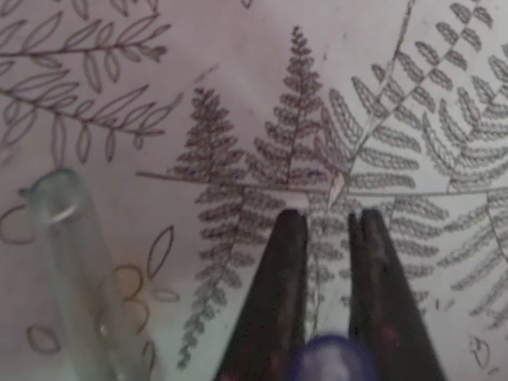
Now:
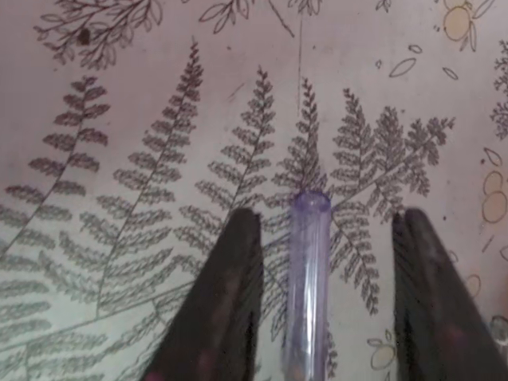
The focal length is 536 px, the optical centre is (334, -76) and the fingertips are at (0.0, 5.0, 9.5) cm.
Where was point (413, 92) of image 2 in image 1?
out of view
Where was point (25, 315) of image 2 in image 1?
[401, 168]
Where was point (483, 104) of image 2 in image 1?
out of view
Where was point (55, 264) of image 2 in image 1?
[431, 128]
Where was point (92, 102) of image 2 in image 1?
out of view
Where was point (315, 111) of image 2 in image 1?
out of view
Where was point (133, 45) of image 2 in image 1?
out of view
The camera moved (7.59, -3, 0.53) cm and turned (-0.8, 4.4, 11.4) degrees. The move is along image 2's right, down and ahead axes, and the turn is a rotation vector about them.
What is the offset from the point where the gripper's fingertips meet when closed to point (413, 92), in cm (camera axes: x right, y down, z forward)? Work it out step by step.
Same point in image 1: out of view, so can't triangulate
Depth by eye ≈ 15.0 cm
Right of the camera ≈ 2.2 cm
Down from the camera ≈ 4.4 cm
From the fingertips = (right, down, depth) − fingertips = (2.2, 4.4, 15.0) − (0.0, 5.0, 9.5) = (2.2, -0.6, 5.5) cm
Between the fingers? no
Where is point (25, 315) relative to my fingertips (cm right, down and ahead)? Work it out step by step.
Same point in image 1: (401, 168)
Lens distortion: small
With the camera's turn undone = (401, 168) rotated by (0.8, -4.4, -11.4) degrees = (405, 143)
Shift in x = 405 − 25 = 380 px
Pixels from centre = 405 − 334 = 71 px
Depth = (focal length × move right − pixels from centre × move ahead) ÷ shift = (536 × 7.59 − 71 × 0.53) ÷ 380 = (4068.24 − 37.63) ÷ 380 = 4030.61 ÷ 380 = 10.6 cm
Right of the camera ≈ -6.1 cm
Down from the camera ≈ 7.2 cm
From the fingertips = (right, down, depth) − fingertips = (-6.1, 7.2, 10.6) − (0.0, 5.0, 9.5) = (-6.1, 2.2, 1.1) cm
Between the fingers? no
